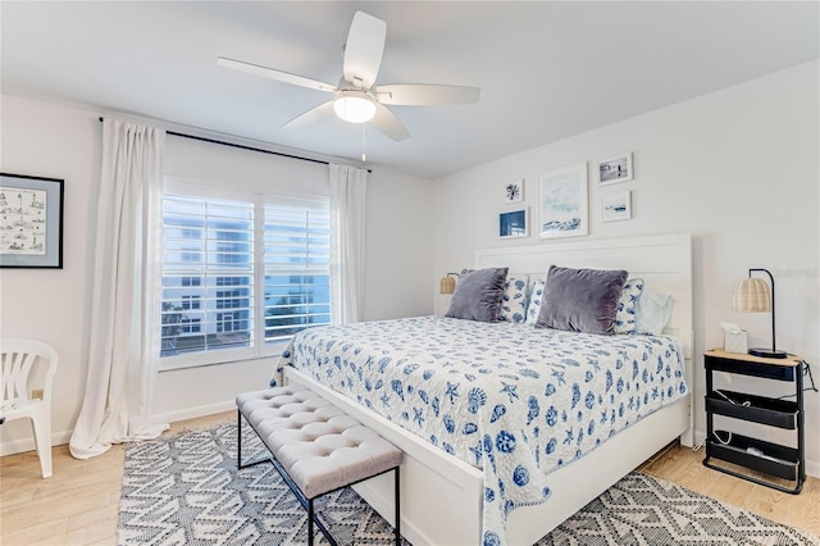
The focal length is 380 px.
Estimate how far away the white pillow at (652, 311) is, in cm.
272.7
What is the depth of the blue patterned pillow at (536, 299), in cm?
330.5
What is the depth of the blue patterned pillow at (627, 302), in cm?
275.0
